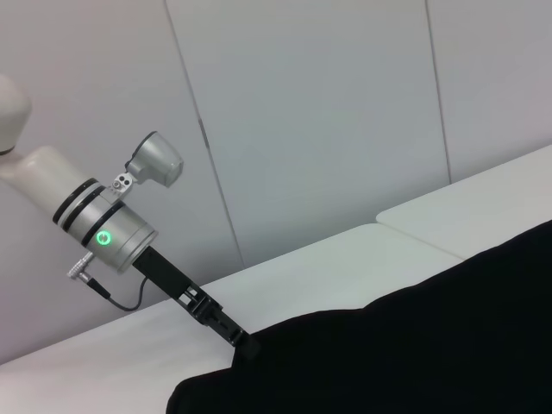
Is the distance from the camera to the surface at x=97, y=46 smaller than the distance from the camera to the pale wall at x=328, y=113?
Yes
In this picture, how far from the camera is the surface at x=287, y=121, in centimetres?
81.6 cm.
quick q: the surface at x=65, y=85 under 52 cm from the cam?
No
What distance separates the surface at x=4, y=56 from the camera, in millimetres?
I'd estimate 667 mm.
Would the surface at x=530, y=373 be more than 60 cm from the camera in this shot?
No
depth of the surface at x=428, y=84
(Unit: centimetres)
87.9 cm from the camera.
